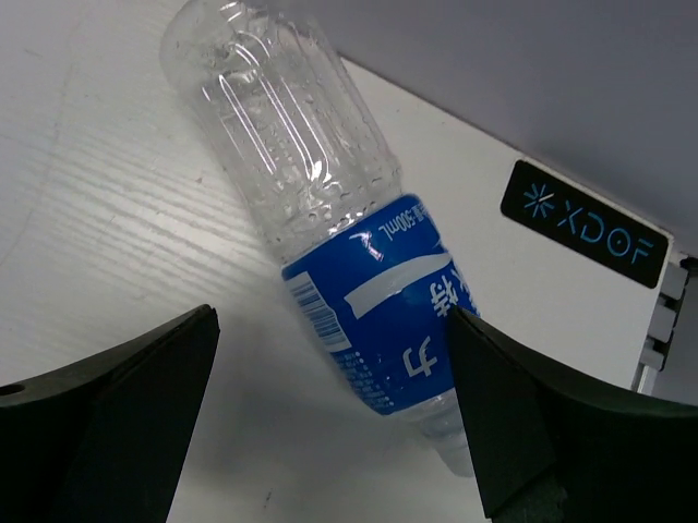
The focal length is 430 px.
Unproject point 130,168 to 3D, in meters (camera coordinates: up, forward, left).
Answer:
(0.045, 0.190, 0.098)

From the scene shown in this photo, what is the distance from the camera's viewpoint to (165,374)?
0.108 meters

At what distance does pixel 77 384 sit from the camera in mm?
78

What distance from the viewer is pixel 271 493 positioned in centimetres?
19.7

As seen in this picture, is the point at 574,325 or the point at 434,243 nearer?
the point at 434,243

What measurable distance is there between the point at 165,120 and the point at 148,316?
0.089 m

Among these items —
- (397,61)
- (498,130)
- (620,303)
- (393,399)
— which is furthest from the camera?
(620,303)

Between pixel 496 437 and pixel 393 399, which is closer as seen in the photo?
pixel 496 437

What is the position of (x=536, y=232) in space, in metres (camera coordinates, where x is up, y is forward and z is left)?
(0.019, 0.234, -0.103)

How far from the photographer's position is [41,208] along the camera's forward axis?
0.181m

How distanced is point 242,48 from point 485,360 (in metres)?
0.181

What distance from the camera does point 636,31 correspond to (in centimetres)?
14.2

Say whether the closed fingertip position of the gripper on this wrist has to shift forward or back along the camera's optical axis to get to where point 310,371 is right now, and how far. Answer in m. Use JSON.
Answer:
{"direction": "forward", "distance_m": 0.054}

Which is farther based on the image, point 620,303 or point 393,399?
point 620,303

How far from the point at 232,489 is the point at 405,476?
0.083m

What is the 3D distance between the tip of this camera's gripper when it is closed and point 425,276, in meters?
0.037

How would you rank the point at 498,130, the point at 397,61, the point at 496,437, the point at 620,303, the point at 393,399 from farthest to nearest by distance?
the point at 620,303
the point at 498,130
the point at 397,61
the point at 393,399
the point at 496,437

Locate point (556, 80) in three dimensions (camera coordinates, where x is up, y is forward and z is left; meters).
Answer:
(0.079, 0.177, -0.087)

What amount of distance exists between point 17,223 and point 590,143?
0.264m

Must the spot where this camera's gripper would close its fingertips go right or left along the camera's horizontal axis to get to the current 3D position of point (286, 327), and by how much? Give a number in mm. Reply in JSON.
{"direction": "left", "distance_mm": 23}

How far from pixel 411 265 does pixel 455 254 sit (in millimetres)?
75

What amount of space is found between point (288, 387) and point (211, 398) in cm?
3.5

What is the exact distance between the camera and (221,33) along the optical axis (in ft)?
0.658

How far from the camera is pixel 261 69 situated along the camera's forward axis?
0.204 meters

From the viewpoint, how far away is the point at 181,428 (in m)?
0.118

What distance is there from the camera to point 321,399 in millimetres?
204

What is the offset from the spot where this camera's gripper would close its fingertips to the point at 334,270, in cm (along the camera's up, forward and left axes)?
(1.6, 0.3, -0.1)
